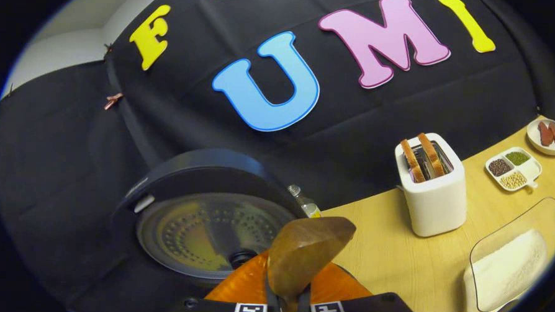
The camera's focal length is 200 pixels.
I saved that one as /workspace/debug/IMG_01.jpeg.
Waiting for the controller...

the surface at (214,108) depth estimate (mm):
648
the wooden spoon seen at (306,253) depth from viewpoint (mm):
71
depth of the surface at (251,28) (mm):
518
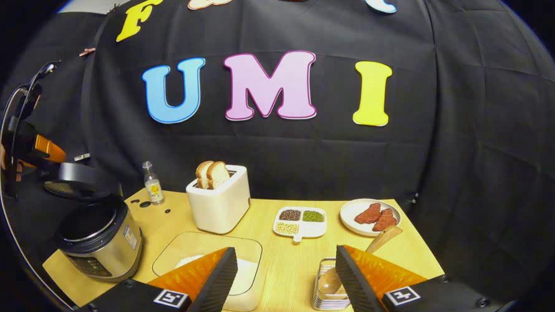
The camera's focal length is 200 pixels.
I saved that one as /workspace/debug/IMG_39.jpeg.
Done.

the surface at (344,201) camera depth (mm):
687
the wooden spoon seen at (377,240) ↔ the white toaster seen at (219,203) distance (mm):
398
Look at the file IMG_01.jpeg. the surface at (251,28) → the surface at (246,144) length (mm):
454
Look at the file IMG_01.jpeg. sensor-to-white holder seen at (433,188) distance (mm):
253
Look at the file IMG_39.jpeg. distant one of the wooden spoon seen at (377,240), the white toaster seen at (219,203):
white toaster
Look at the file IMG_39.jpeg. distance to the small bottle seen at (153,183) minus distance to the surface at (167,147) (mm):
-135
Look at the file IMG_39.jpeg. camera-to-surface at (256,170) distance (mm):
797
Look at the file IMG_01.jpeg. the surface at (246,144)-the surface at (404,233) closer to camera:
surface at (404,233)
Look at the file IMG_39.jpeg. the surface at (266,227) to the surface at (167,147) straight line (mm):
573
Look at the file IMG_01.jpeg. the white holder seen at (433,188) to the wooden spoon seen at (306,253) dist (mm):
308
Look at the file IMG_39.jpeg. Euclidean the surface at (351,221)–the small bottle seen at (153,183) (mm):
712
